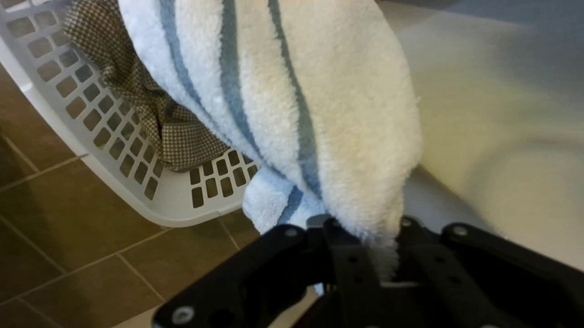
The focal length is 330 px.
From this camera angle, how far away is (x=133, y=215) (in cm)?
90.5

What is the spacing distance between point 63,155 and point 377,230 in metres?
0.877

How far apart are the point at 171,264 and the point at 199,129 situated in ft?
1.599

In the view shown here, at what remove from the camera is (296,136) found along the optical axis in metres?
0.112

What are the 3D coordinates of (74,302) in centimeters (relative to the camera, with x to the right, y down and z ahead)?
(-66.0, 41.3, 101.1)

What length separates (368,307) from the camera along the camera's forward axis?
0.252 feet

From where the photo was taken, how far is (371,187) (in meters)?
0.112

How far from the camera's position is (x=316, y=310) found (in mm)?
88

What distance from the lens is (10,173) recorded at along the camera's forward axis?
0.778 m

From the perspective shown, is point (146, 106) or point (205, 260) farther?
point (205, 260)

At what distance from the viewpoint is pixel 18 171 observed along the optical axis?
0.779 m

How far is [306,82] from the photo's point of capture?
0.362ft

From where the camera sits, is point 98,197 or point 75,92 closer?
point 75,92

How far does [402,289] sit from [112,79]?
29.15 inches

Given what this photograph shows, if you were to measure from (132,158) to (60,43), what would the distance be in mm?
232

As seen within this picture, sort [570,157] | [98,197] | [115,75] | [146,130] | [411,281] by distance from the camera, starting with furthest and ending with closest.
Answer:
[98,197], [146,130], [115,75], [570,157], [411,281]

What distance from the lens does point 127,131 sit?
27.31 inches

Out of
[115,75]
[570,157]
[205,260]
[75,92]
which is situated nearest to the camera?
[570,157]

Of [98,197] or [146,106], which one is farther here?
[98,197]

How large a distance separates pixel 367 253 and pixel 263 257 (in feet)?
0.106

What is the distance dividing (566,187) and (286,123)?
0.256 meters

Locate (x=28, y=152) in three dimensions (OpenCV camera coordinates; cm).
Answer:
(-60.2, -2.9, 76.3)

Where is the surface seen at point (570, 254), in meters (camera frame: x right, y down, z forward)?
(0.176, 0.057, 0.213)
